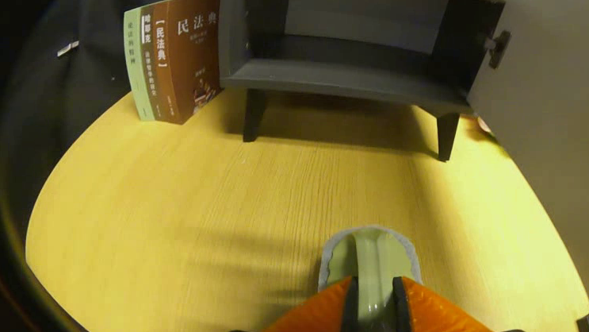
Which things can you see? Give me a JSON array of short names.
["wooden table", "grey cabinet with open door", "books", "pale green item with grey edge", "orange gripper fingers"]
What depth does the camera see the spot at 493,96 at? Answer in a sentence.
It's about 22.3 cm away.
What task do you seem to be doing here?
I seem to be handling a pale green item with a grey edge, perhaps to put it in the open cabinet.
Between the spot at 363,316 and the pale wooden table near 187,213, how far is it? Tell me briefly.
About 26.7 cm.
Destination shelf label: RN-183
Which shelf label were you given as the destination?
The destination shelf label is RN-183.
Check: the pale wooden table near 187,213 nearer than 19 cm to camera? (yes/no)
No.
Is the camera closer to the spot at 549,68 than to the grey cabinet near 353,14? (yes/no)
Yes.
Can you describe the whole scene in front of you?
A small dark grey cabinet on short legs stands on a rounded, pale wooden table with its door open. A few books with Chinese writing on them stand to its left. At the bottom, orange gripper fingers are at a pale green item with a grey edge.
